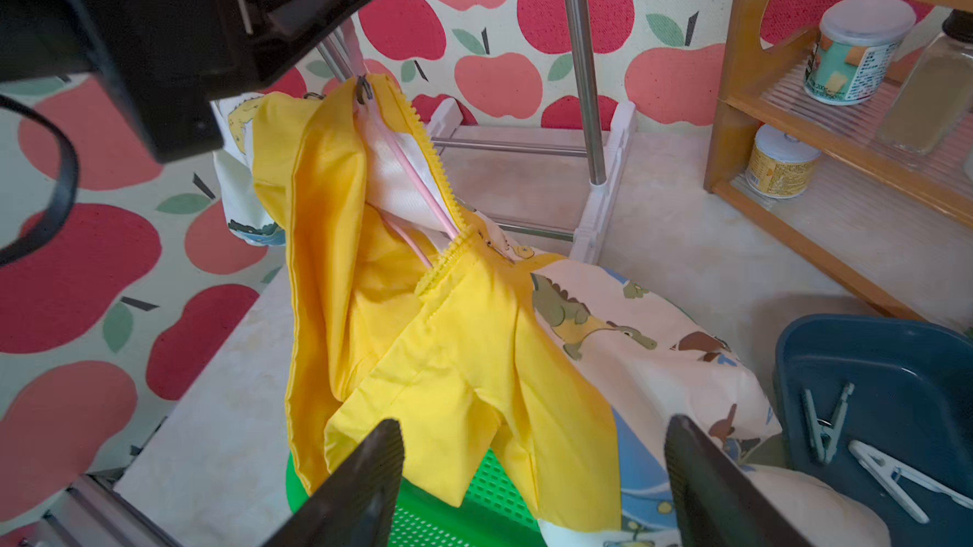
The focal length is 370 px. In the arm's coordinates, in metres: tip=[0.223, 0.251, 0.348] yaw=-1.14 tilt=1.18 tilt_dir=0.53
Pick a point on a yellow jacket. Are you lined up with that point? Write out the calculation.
Yellow jacket: at (418, 363)
Going straight down, the gripper lands at: (616, 532)
Offset right in the picture ≈ -0.079 m
Offset up in the picture ≈ 0.053 m
Picture right, in the arm's axes = (cos(yaw), sin(yaw)) = (cos(-1.14), sin(-1.14)) = (0.418, -0.909)
Picture up, in the arm's axes = (-sin(yaw), cos(yaw)) = (0.909, 0.418)
Move = offset right * picture right + offset up * picture up = -0.079 * (0.418, -0.909) + 0.053 * (0.909, 0.418) = (0.015, 0.094) m
Target = tip + move = (0.223, 0.251) + (0.015, 0.094) = (0.238, 0.345) m
Length of the move = sqrt(0.015^2 + 0.094^2) = 0.095 m
Lined up (within 0.02 m)? 0.095 >= 0.02, so no
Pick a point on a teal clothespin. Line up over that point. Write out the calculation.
Teal clothespin: at (825, 432)
Going straight down, the gripper lands at: (616, 532)
Offset right in the picture ≈ 0.200 m
Offset up in the picture ≈ 0.067 m
Picture right, in the arm's axes = (cos(yaw), sin(yaw)) = (cos(-1.14), sin(-1.14)) = (0.418, -0.909)
Picture up, in the arm's axes = (-sin(yaw), cos(yaw)) = (0.909, 0.418)
Move = offset right * picture right + offset up * picture up = 0.200 * (0.418, -0.909) + 0.067 * (0.909, 0.418) = (0.145, -0.154) m
Target = tip + move = (0.223, 0.251) + (0.145, -0.154) = (0.368, 0.097) m
Length of the move = sqrt(0.145^2 + (-0.154)^2) = 0.212 m
Lined up already (within 0.02 m)? 0.212 >= 0.02, so no
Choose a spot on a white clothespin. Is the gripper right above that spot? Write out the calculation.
White clothespin: at (879, 464)
Going straight down, the gripper lands at: (616, 532)
Offset right in the picture ≈ 0.234 m
Offset up in the picture ≈ 0.043 m
Picture right, in the arm's axes = (cos(yaw), sin(yaw)) = (cos(-1.14), sin(-1.14)) = (0.418, -0.909)
Picture up, in the arm's axes = (-sin(yaw), cos(yaw)) = (0.909, 0.418)
Move = offset right * picture right + offset up * picture up = 0.234 * (0.418, -0.909) + 0.043 * (0.909, 0.418) = (0.137, -0.195) m
Target = tip + move = (0.223, 0.251) + (0.137, -0.195) = (0.360, 0.056) m
Length of the move = sqrt(0.137^2 + (-0.195)^2) = 0.238 m
Lined up (within 0.02 m)? 0.238 >= 0.02, so no
